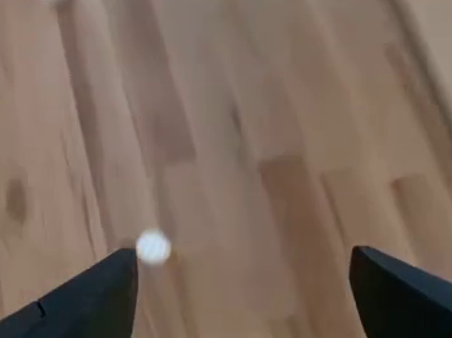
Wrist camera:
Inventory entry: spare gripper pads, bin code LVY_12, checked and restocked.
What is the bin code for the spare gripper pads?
The bin code is LVY_12.
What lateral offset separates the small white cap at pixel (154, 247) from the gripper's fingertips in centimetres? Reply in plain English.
Something like 5.5 centimetres to the left.
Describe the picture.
A blurry view from above shows a small round white object on a wooden surface, with two dark gripper fingers at the bottom corners.
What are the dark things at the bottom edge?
Gripper fingers
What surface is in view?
It is a light brown wooden surface made of joined strips.
